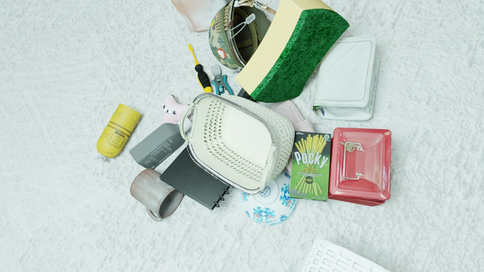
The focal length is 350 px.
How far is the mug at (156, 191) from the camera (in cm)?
88.9
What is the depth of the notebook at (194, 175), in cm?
87.7
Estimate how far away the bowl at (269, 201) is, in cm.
82.5
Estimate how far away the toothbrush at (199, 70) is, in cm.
101.9
